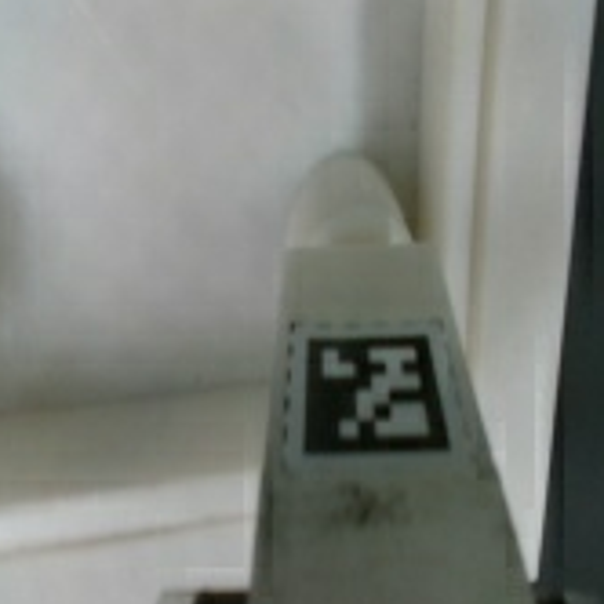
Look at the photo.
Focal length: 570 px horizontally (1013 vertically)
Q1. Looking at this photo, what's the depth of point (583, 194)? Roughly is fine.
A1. about 0.16 m

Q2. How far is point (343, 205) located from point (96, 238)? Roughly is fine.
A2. about 0.06 m

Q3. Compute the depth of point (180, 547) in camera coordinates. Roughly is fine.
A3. about 0.14 m

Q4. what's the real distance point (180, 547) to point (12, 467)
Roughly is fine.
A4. about 0.04 m

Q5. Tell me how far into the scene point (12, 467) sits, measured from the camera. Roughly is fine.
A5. about 0.15 m

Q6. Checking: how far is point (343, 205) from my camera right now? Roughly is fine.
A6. about 0.13 m

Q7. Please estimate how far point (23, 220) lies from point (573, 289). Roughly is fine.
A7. about 0.15 m

